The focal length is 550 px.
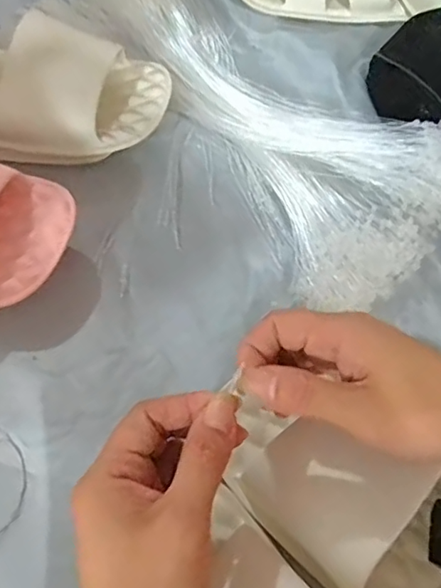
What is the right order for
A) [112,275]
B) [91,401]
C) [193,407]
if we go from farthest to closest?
[112,275]
[91,401]
[193,407]

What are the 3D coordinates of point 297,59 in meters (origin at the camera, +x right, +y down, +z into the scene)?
(0.069, -0.210, 0.482)

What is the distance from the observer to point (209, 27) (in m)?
0.50

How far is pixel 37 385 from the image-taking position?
1.149 ft

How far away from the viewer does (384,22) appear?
1.653 ft

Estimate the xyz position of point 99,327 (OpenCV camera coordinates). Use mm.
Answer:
(-80, 22, 367)

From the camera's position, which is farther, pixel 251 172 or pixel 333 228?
pixel 251 172

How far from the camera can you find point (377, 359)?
23.7 cm

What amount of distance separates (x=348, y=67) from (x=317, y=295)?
0.792ft

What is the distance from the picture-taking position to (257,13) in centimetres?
51.7

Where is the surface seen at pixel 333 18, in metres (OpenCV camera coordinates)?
(0.106, -0.258, 0.503)

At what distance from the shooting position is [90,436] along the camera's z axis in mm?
331

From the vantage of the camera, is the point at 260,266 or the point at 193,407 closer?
the point at 193,407

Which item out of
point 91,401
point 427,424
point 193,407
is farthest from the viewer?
point 91,401

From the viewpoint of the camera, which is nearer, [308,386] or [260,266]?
[308,386]

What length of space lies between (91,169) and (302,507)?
0.943 ft

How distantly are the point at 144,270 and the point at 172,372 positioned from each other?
3.11 inches

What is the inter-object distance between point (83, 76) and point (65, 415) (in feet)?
0.78

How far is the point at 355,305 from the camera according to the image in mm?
343

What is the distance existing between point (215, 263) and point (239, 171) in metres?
0.08

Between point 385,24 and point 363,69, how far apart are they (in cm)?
7.5

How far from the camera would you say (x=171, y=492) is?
22.0 cm

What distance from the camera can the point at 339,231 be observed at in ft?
1.19
